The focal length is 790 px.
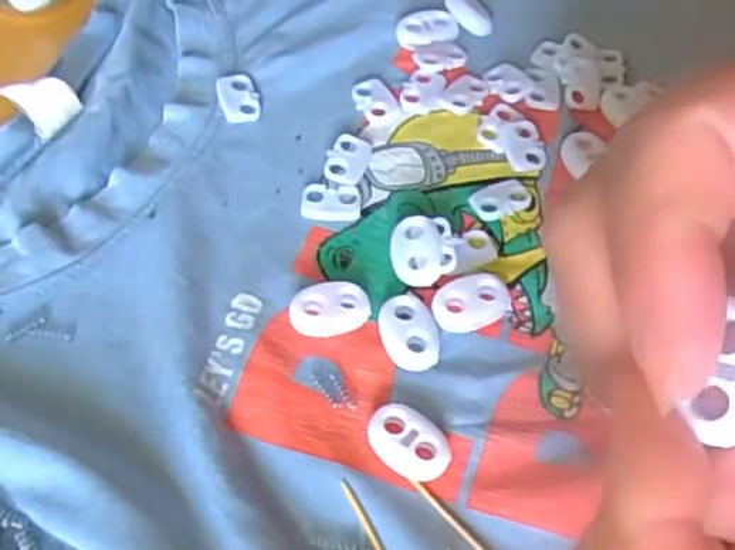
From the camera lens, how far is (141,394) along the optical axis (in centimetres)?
20.7

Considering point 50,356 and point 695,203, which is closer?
point 695,203

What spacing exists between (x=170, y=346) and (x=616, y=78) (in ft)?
0.573

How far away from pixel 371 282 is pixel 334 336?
2.1 centimetres

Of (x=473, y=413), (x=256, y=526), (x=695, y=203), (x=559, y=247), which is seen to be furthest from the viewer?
(x=473, y=413)

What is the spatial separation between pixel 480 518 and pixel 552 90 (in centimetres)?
14.6

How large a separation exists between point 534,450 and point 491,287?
0.046 m

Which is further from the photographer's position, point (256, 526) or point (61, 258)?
point (61, 258)

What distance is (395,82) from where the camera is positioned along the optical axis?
269 millimetres

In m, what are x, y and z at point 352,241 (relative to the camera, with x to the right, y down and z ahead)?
(-0.004, -0.010, 0.235)

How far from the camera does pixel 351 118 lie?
0.854ft

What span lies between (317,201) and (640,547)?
15.6 centimetres

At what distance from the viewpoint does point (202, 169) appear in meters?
0.246

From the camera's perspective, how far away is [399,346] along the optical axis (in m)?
0.213

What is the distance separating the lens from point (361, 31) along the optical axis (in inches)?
10.97

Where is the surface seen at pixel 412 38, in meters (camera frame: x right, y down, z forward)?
(0.016, -0.083, 0.275)

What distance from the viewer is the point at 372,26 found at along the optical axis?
0.920ft

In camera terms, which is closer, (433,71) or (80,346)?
(80,346)

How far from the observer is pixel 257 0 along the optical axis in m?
0.289

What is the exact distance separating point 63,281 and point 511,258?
0.130 m

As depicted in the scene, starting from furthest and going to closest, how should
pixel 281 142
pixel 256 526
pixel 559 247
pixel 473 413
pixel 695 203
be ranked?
1. pixel 281 142
2. pixel 473 413
3. pixel 256 526
4. pixel 559 247
5. pixel 695 203

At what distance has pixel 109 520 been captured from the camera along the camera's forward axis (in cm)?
18.1

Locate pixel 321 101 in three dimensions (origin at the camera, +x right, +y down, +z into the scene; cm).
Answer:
(-1.5, -5.8, 26.3)
